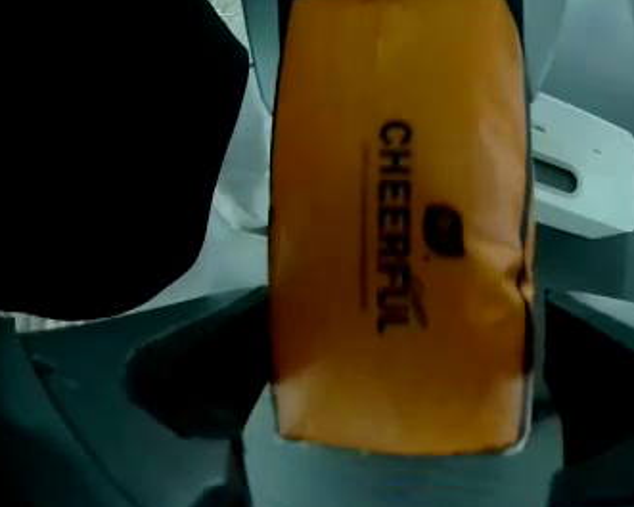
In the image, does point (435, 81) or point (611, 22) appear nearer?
point (435, 81)

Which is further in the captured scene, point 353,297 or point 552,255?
point 552,255

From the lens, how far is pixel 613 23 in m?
0.23

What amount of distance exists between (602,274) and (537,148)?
16.9 cm

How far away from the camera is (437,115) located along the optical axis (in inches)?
3.00

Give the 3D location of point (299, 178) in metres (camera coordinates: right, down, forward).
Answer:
(-0.006, -0.024, 0.097)

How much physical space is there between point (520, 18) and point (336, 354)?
0.439 ft

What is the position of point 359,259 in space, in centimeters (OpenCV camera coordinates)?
(1.0, 0.2, 7.4)

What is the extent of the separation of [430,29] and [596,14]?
1.949 ft

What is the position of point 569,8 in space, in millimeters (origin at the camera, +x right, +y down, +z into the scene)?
(428, -408, 253)

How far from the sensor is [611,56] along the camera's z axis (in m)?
0.23

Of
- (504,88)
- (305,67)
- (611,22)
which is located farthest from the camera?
(611,22)

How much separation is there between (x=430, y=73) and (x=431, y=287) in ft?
0.22

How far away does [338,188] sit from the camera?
84 millimetres

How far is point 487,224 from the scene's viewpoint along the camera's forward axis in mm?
69

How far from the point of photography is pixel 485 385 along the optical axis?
6.7cm

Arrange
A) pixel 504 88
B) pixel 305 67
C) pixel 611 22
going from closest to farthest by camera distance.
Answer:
pixel 504 88 → pixel 305 67 → pixel 611 22

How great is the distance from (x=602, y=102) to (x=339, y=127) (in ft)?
1.45

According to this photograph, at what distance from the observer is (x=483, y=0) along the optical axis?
62 mm

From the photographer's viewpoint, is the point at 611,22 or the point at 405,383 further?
the point at 611,22

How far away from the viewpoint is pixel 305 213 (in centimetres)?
7.9

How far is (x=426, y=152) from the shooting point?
67 mm
